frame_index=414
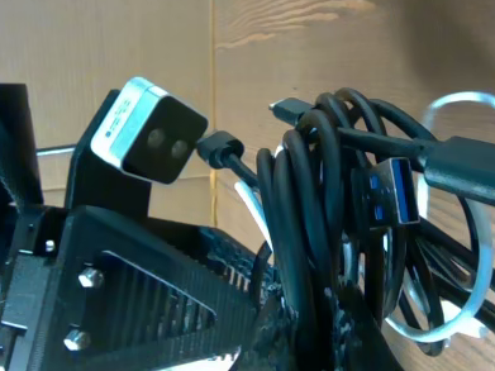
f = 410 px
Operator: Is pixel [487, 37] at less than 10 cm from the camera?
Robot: no
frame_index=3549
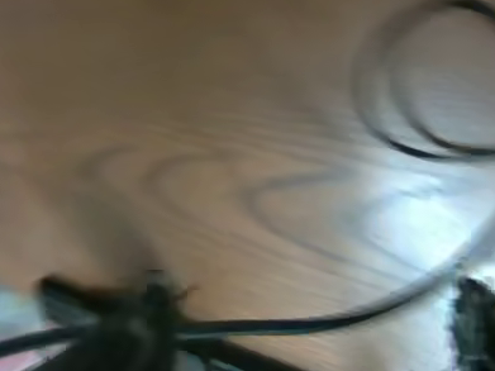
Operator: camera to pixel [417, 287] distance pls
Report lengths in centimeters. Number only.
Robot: 28.3
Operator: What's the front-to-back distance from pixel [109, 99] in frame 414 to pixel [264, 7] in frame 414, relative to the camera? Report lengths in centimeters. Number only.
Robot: 38.2
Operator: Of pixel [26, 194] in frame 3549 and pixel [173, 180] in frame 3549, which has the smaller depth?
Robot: pixel [173, 180] in frame 3549
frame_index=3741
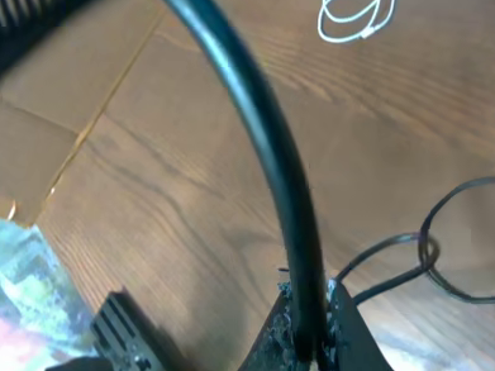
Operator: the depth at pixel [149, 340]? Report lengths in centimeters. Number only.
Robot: 56.1
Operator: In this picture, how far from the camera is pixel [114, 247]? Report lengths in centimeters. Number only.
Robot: 70.6
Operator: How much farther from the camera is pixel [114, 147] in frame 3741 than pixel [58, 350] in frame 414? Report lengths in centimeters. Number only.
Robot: 65.9
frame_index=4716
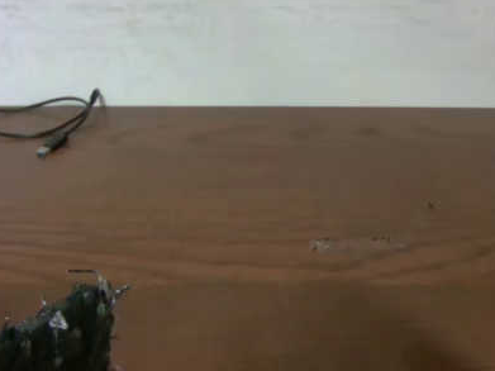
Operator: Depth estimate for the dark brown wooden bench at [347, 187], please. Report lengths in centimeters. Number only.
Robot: 42.8
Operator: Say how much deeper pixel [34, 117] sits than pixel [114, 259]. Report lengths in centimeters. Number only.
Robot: 26.0
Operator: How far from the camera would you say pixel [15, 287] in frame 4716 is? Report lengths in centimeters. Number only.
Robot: 34.7
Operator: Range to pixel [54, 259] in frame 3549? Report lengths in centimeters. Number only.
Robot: 57.9
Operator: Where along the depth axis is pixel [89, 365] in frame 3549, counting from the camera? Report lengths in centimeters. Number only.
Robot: 6.5
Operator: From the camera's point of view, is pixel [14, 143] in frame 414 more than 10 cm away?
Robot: yes
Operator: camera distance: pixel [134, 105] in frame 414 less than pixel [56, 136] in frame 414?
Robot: yes
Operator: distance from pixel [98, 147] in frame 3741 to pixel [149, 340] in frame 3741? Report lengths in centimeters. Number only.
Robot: 43.3
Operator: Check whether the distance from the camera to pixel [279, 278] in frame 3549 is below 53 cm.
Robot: yes
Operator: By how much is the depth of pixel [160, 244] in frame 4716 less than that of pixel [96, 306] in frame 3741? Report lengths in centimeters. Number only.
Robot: 30.9
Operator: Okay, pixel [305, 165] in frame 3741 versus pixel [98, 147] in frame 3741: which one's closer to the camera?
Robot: pixel [305, 165] in frame 3741
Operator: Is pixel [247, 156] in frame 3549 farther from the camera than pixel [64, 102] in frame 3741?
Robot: no
